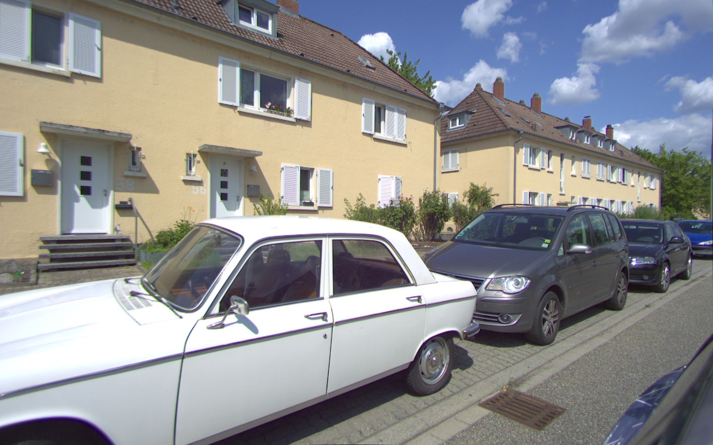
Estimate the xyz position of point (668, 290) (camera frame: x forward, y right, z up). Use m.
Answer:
(7.45, 6.41, -1.40)

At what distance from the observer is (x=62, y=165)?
28.0 ft

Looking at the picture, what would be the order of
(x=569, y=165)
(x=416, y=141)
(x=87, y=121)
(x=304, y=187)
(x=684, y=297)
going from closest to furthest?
(x=684, y=297), (x=87, y=121), (x=304, y=187), (x=416, y=141), (x=569, y=165)

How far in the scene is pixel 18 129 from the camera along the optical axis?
8064 millimetres

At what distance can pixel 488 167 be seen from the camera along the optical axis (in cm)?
2331

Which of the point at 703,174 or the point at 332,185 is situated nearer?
the point at 332,185

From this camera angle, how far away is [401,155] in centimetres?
1582

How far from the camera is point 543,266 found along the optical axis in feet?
13.9

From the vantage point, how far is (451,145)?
25.6 metres

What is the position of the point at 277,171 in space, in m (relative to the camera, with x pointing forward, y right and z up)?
(12.08, -2.43, 1.49)

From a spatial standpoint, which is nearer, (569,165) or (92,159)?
(92,159)

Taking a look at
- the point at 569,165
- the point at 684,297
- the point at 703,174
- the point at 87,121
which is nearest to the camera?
the point at 684,297

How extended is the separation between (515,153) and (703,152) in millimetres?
38935

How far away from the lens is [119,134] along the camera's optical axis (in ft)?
28.6

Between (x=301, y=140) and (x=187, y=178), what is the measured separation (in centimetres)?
401

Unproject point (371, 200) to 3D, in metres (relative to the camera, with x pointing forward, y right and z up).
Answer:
(14.76, 0.80, 0.71)

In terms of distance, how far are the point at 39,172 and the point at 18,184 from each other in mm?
443

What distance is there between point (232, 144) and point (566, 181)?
24.2m

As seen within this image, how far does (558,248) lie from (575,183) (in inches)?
1043

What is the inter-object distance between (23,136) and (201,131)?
3846 mm

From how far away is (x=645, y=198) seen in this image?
117 feet

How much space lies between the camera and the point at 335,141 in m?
13.6

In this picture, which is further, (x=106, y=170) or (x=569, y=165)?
(x=569, y=165)
